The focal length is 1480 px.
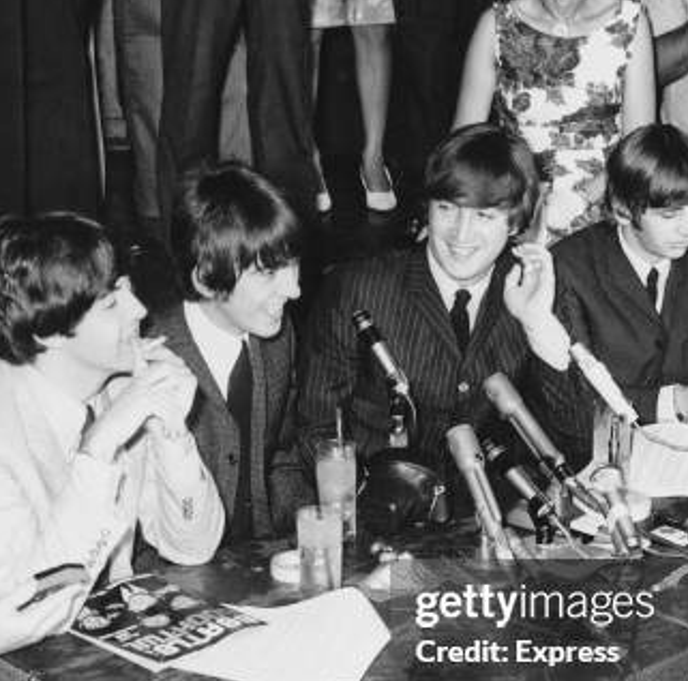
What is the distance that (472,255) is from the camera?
3049 millimetres

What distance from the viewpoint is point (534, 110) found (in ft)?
13.3

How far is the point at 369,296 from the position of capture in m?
3.08

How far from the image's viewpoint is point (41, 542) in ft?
7.65

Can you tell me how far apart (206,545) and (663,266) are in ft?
4.28

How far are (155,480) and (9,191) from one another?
121cm

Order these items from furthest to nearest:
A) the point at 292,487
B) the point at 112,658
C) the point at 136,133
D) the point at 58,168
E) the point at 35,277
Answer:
the point at 136,133
the point at 58,168
the point at 292,487
the point at 35,277
the point at 112,658

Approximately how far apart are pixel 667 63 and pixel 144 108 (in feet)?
5.39

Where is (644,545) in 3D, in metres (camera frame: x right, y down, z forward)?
(0.48, 0.33, 2.39)

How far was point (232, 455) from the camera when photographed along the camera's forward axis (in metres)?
2.76

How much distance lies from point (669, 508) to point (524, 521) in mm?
251

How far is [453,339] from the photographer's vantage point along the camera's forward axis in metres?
3.05

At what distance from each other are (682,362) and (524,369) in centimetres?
40

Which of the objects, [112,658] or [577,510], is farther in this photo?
[577,510]

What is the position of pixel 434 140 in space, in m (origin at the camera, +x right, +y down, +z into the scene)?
(0.28, -0.64, 4.76)

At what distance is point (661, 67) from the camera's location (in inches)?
185

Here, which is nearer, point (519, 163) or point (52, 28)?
point (519, 163)

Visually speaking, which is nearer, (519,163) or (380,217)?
(519,163)

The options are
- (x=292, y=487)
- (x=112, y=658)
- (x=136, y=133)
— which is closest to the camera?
(x=112, y=658)

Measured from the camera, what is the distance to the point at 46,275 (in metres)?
2.41

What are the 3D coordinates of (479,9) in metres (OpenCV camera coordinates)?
(0.41, -1.01, 4.61)

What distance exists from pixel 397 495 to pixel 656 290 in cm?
103

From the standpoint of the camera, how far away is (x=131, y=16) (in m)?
4.69
